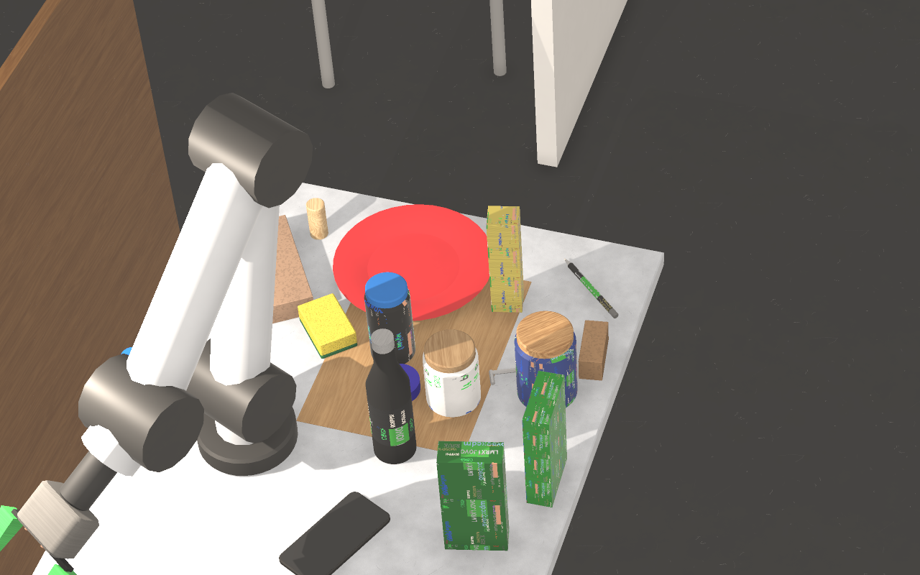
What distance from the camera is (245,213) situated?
2899 millimetres

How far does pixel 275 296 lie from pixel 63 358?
34.2 centimetres

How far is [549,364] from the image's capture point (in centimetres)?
316.8

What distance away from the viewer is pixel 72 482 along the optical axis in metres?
2.907

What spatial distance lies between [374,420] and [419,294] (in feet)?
1.060

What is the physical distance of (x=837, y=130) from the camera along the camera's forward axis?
193.76 inches

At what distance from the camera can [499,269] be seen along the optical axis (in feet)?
10.891

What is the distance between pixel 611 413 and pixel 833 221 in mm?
686

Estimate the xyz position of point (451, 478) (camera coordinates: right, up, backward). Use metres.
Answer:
(-0.012, -0.246, -2.984)

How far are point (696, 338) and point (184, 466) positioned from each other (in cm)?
157.6

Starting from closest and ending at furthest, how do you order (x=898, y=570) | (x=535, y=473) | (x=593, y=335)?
(x=535, y=473), (x=593, y=335), (x=898, y=570)

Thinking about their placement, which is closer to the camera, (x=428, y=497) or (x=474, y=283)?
(x=428, y=497)

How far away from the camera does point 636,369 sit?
14.745ft

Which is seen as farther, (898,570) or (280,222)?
(898,570)

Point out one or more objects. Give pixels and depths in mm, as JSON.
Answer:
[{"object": "jar", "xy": [545, 352], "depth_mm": 3156}, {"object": "bottle", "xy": [389, 402], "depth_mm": 3106}]

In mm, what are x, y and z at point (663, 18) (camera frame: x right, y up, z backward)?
(458, 606, -5200)

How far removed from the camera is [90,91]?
3359 millimetres

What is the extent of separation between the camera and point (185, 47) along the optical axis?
17.124ft
